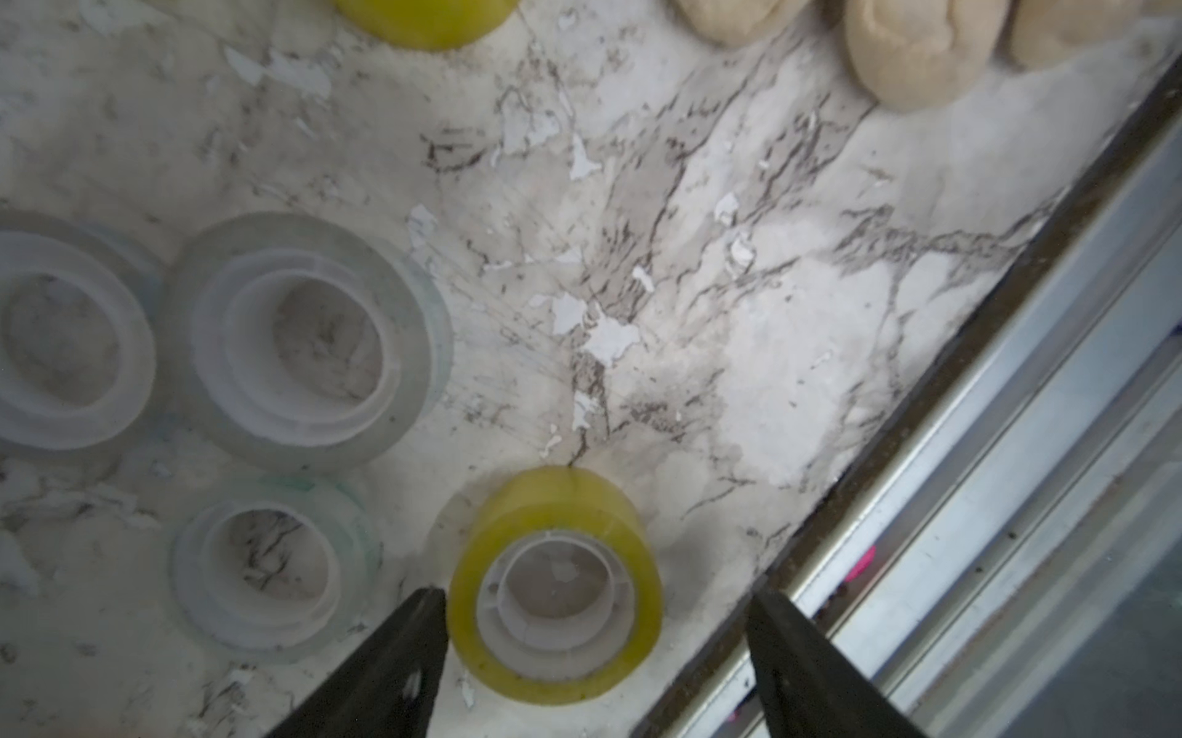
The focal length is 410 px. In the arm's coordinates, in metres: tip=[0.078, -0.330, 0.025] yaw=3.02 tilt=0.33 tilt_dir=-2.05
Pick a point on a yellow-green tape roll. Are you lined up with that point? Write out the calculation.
Yellow-green tape roll: at (556, 582)
Where the gripper would land: (590, 574)
Offset right in the image ≈ -0.010 m
Offset up in the image ≈ -0.001 m
Image right, in the arm's axes = (cos(yaw), sin(yaw)) = (cos(3.02), sin(3.02)) = (-0.993, 0.121)
Image up, in the arm's axes = (-sin(yaw), cos(yaw)) = (-0.121, -0.993)
Move = offset right × image right + offset up × image up = -0.010 × (-0.993, 0.121) + (-0.001) × (-0.121, -0.993) = (0.010, 0.000) m
Target = tip + move = (0.078, -0.330) + (0.010, 0.000) = (0.088, -0.330) m
Length of the move = √(0.010² + 0.000²) = 0.010 m
Lined up (within 0.02 m)? 0.010 < 0.02, so yes
